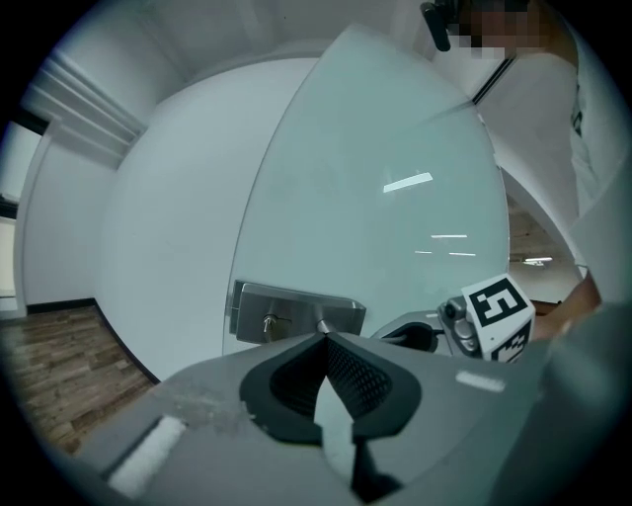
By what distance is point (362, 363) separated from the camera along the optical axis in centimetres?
6.6

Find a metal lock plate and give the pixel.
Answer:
(285, 307)

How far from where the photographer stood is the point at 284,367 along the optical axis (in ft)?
0.207

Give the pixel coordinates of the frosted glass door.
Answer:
(374, 198)
